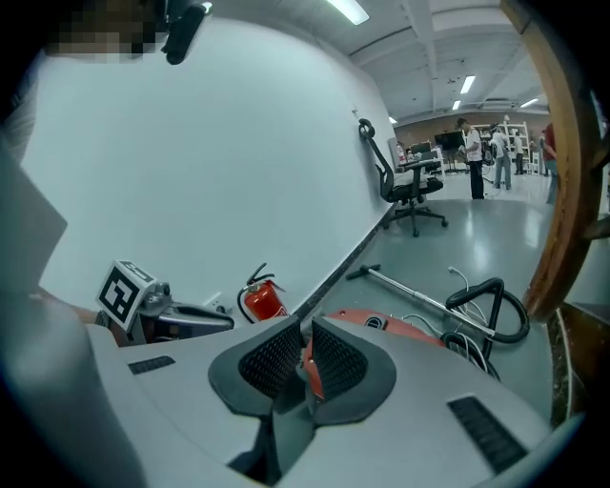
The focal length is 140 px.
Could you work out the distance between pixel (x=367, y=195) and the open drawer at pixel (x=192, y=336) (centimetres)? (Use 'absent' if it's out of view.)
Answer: absent
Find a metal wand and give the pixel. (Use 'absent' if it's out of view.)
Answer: (x=410, y=292)
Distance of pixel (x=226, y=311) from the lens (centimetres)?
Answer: From the viewpoint of this photo, pixel (x=226, y=311) is 52.6 cm away.
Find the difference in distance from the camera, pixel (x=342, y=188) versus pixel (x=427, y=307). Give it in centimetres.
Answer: Subtracting the depth of pixel (x=427, y=307) from that of pixel (x=342, y=188) gives 44.5 cm.
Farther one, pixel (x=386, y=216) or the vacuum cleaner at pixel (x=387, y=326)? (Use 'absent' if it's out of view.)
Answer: Between pixel (x=386, y=216) and the vacuum cleaner at pixel (x=387, y=326), the one lying at greater depth is pixel (x=386, y=216).
